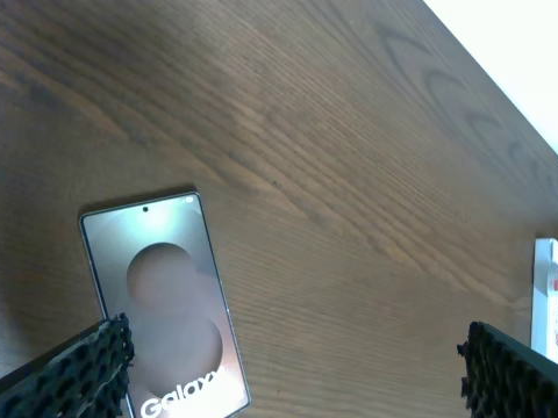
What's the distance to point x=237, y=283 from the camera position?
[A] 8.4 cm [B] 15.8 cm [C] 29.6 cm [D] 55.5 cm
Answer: C
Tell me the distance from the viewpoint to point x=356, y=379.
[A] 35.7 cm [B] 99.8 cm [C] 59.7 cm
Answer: A
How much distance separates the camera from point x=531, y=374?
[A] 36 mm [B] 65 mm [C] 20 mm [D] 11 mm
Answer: B
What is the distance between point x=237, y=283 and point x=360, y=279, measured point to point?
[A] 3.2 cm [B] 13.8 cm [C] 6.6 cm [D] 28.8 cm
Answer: B
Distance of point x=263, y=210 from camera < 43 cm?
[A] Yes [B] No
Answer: A
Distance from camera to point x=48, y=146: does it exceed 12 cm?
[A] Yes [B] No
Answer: A
